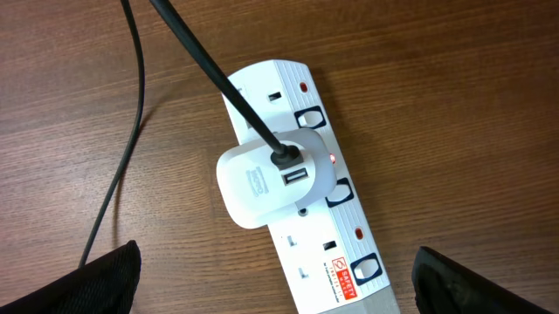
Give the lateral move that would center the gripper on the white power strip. 0.038m right
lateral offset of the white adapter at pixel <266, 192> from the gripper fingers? 0.006m left
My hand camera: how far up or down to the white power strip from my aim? 0.076m down
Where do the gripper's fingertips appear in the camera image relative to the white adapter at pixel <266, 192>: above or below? below
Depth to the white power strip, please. 0.187m
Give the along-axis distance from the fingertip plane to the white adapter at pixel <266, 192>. 0.067m
